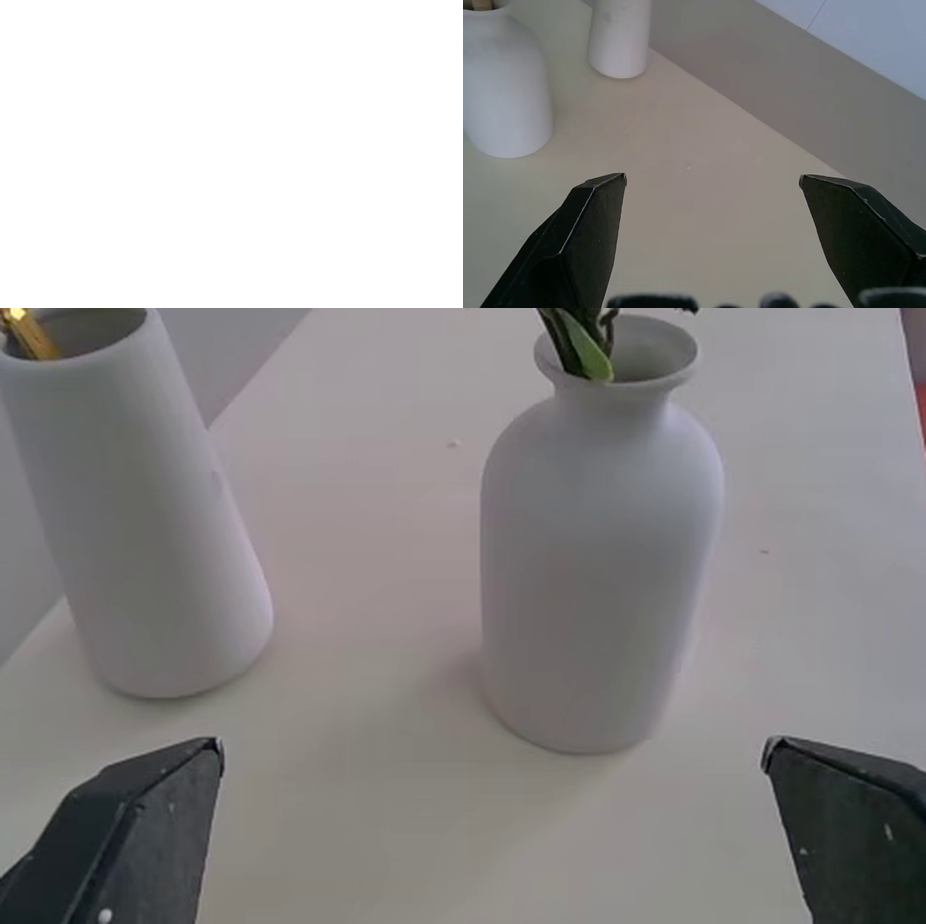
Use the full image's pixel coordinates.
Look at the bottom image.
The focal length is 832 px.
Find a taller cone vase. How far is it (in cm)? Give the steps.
Pixel: (134, 495)
Edges: (41, 527), (218, 466)
Apparent size = sqrt((218 - 41)**2 + (527 - 466)**2) = 187 px
True size ~ 6.6 cm
Depth = focal length * true size / apparent size = 832 * 6.6 / 187 = 29.4 cm
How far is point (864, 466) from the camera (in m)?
0.424
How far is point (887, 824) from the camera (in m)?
0.077
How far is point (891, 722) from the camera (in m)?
0.310
